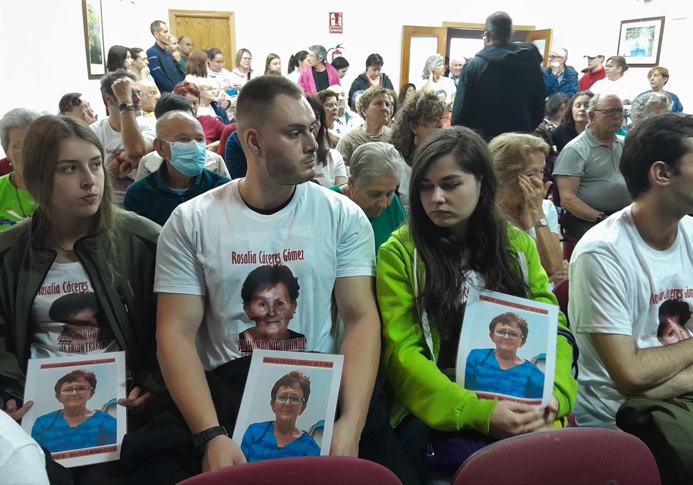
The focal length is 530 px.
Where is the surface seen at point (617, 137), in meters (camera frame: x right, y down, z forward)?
(1.85, -0.72, 3.63)

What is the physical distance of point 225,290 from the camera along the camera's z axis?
1575 millimetres

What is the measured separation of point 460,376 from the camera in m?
1.49

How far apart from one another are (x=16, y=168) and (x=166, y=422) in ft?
5.56

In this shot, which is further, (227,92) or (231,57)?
(231,57)

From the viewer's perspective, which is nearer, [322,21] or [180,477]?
[180,477]

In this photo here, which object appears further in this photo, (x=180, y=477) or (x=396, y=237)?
(x=396, y=237)

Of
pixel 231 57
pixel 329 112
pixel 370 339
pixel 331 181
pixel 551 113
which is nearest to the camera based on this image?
pixel 370 339

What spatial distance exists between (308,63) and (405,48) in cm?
355

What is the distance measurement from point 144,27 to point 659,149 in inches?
352

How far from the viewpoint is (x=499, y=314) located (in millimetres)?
1513

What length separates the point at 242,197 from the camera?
65.5 inches

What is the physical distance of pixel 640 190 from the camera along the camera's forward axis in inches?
69.9

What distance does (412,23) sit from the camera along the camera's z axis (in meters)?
10.8

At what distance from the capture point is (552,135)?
4914 millimetres

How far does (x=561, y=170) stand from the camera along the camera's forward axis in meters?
3.61

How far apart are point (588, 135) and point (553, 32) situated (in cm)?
875

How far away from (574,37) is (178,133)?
10209 mm

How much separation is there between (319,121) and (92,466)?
7.52ft

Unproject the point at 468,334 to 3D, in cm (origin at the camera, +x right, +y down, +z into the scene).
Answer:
(35, 26, 150)

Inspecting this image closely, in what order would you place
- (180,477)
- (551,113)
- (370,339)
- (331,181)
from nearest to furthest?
(180,477) → (370,339) → (331,181) → (551,113)

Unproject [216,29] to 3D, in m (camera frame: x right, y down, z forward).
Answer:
(-2.44, -3.99, 9.95)

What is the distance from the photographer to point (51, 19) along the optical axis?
15.9 ft
